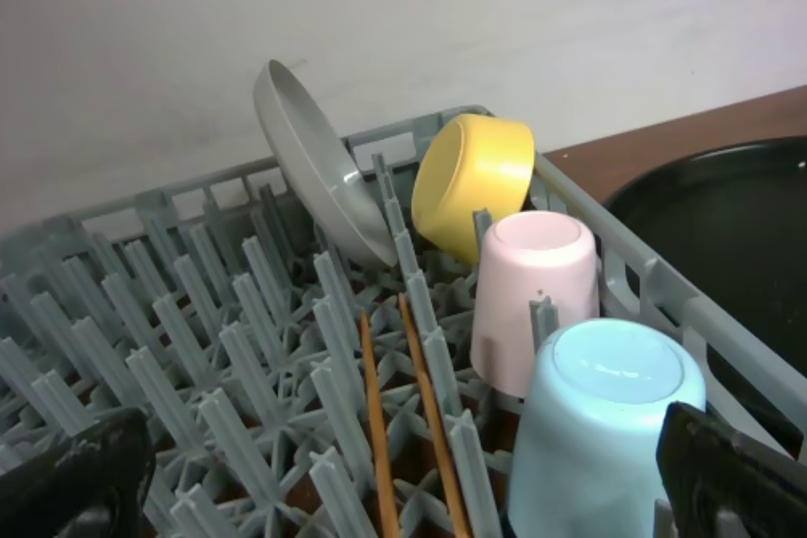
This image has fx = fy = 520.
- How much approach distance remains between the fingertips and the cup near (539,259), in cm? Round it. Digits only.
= 15
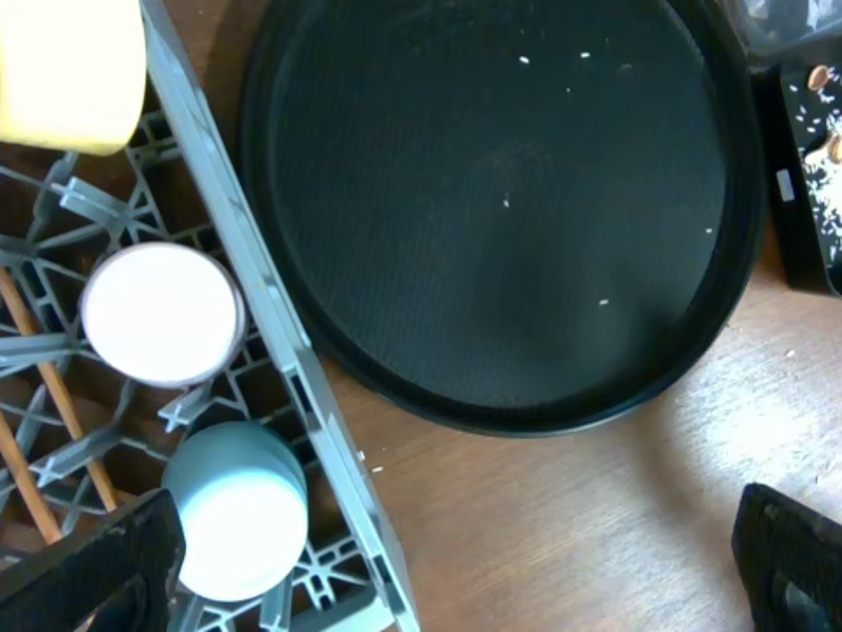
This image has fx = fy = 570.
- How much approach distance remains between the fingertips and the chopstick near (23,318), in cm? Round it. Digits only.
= 19
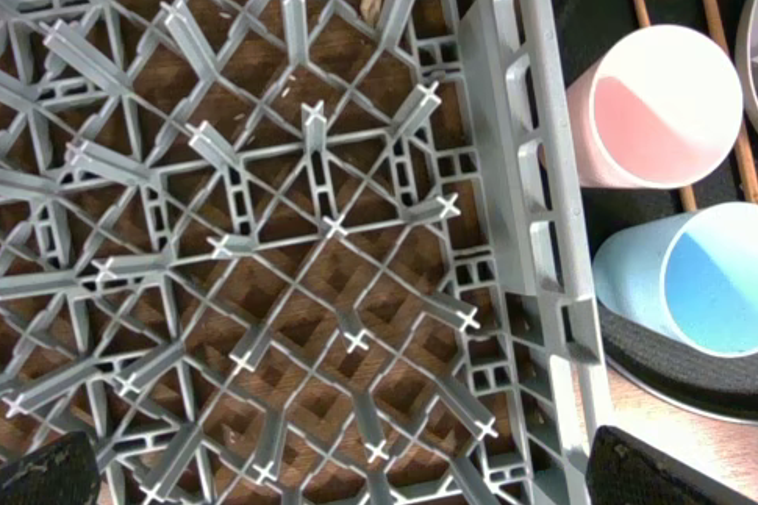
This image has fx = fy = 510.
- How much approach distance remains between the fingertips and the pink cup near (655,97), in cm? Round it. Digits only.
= 21
